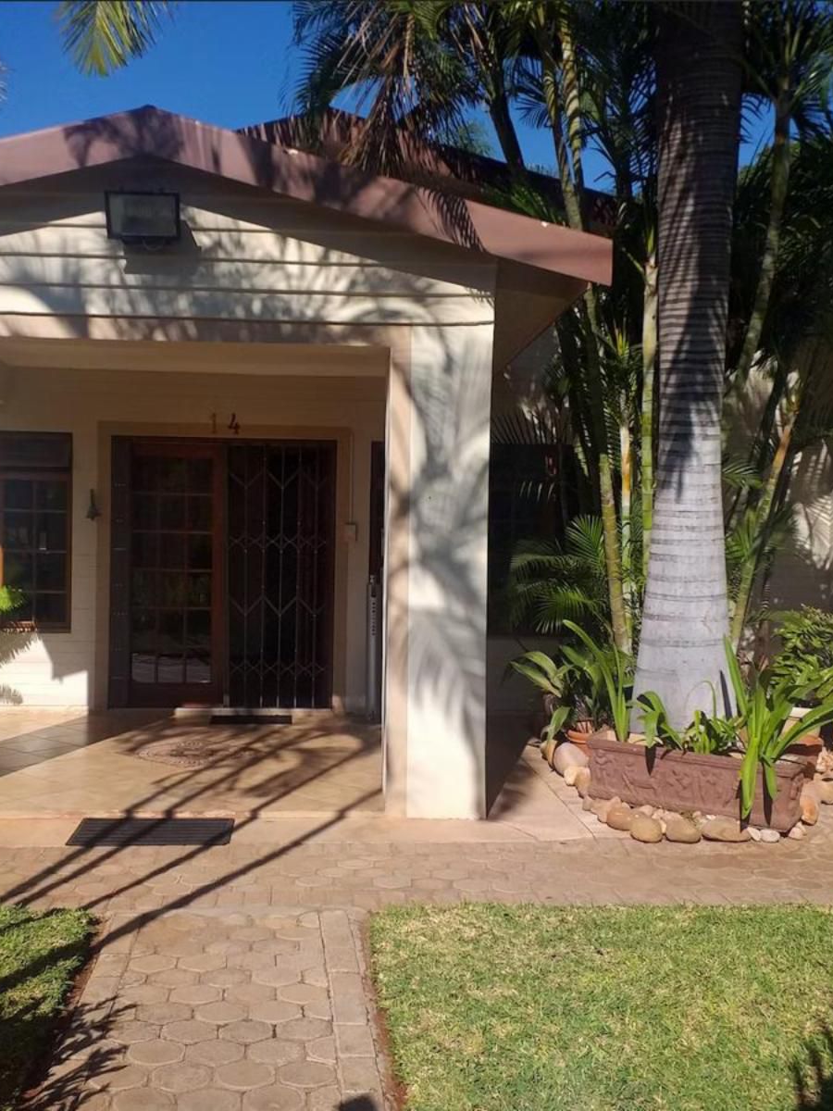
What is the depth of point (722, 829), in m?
5.824
